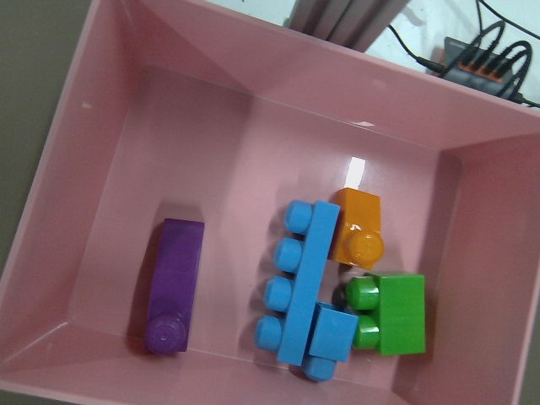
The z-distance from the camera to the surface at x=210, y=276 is 32.8 cm.
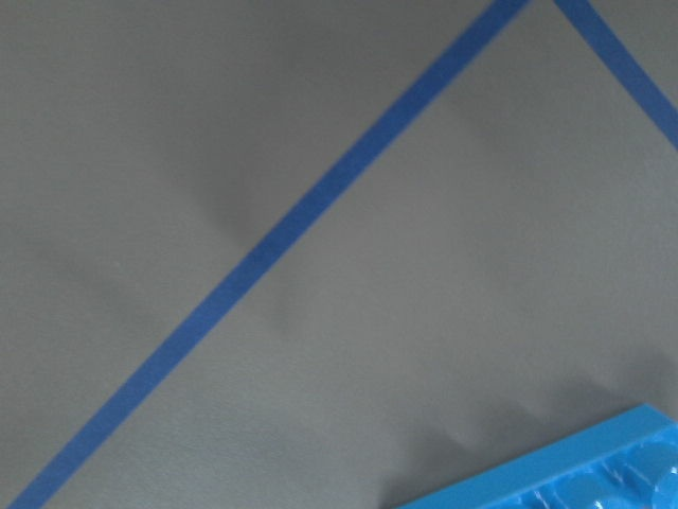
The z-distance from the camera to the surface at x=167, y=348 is 19.6 cm.
